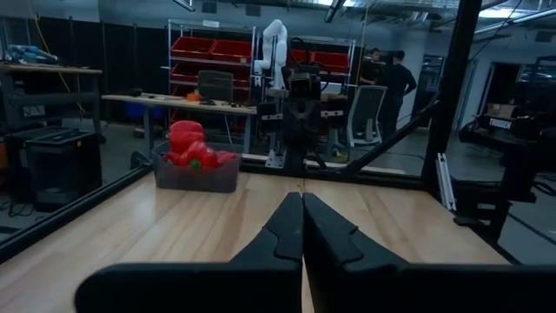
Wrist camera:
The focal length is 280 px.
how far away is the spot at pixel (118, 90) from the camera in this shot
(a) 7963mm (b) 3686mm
b
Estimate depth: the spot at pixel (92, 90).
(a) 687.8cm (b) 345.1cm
b
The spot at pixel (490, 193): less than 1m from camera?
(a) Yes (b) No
a
